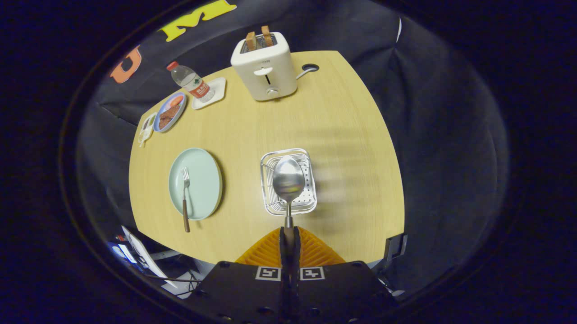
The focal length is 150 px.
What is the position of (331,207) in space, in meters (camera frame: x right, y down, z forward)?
(0.079, 0.101, 0.281)

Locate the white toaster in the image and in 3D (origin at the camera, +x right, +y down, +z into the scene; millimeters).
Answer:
(266, 67), at (-52, -218, 219)

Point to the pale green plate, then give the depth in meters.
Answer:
(203, 173), 0.322 meters

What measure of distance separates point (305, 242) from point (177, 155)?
0.463 metres

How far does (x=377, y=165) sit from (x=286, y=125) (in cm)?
23.3

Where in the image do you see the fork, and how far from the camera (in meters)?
[185,198], 0.299 meters

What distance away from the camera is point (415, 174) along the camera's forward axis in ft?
1.183

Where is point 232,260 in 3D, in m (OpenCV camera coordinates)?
(-0.162, 0.296, 0.277)

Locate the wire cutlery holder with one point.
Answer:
(269,204)

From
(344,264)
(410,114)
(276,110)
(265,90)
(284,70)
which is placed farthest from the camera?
(410,114)

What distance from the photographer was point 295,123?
0.326 metres

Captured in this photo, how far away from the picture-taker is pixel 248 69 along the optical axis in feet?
0.707

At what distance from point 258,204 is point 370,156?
274mm

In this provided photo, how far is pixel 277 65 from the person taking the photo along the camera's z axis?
218 mm

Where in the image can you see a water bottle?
(191, 82)

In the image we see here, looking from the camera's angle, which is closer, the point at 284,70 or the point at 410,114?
the point at 284,70

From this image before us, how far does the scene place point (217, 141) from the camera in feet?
1.125

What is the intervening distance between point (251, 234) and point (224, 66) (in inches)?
31.10

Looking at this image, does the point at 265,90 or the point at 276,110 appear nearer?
the point at 265,90

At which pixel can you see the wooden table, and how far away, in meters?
(342, 135), 0.307 meters

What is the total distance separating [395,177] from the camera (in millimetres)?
274

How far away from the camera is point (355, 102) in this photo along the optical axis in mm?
319

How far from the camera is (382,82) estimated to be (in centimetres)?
52.8
